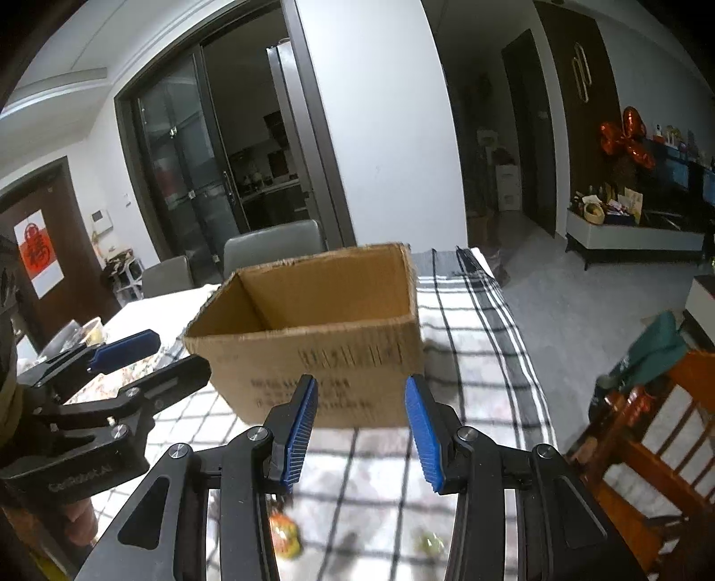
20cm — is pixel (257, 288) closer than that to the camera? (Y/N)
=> N
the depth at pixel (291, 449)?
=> 0.073m
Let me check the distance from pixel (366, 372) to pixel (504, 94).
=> 3.686m
